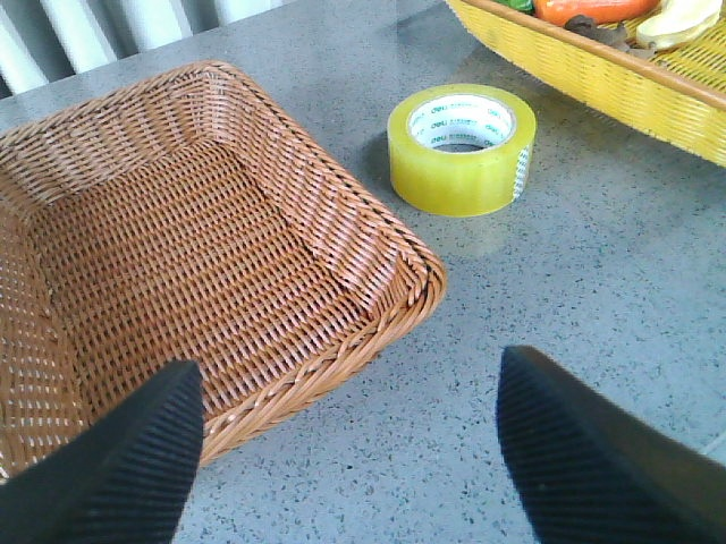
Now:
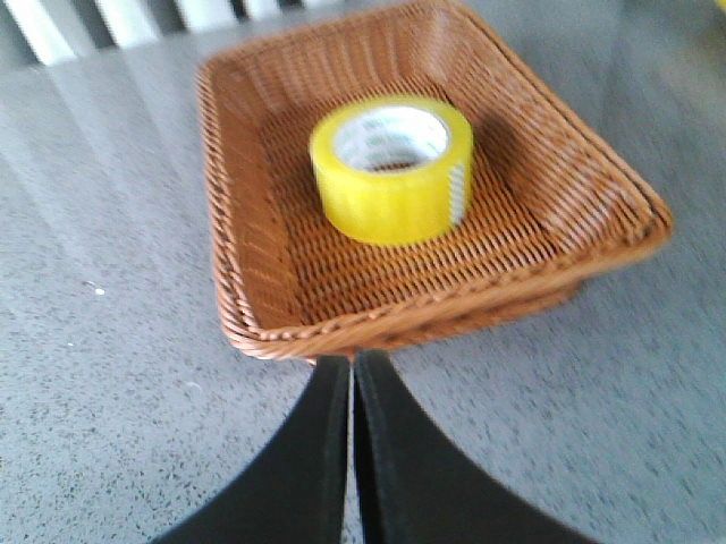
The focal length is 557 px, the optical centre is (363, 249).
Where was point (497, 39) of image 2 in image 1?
[269, 100]
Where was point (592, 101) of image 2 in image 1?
[376, 142]
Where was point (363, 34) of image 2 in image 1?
[135, 107]
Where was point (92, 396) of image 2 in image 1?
out of view
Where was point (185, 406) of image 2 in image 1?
out of view
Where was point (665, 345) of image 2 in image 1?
[466, 384]
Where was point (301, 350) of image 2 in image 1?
hidden
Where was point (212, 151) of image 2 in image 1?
out of view
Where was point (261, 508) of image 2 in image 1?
on the gripper
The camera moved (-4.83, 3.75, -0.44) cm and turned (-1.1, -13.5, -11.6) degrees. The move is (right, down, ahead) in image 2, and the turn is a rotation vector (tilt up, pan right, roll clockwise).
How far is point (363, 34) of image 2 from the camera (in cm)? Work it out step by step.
Same point in image 1: (135, 107)
Lens distortion: small
With the camera's turn undone = (135, 107) rotated by (1.1, 13.5, 11.6) degrees = (307, 76)
Shift in x = 307 − 363 = -56 px
Pixels from centre = 307 − 363 = -56 px
Depth = (focal length × move right − pixels from centre × move ahead) ÷ shift = (557 × (-4.83) − (-56) × (-0.44)) ÷ (-56) = (-2690.31 − 24.64) ÷ (-56) = -2714.95 ÷ (-56) = 48.5 cm
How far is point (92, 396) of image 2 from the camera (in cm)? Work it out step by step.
Same point in image 1: out of view, so can't triangulate
Estimated depth ≈ 32.8 cm
